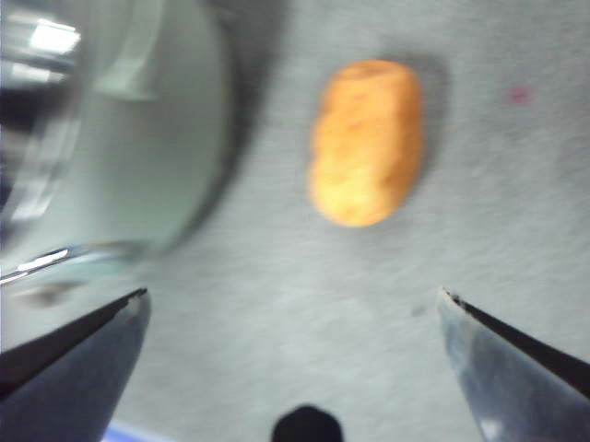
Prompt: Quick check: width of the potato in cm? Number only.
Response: 6.3

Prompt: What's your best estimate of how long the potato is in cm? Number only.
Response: 9.4

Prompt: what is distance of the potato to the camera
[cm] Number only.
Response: 22.3

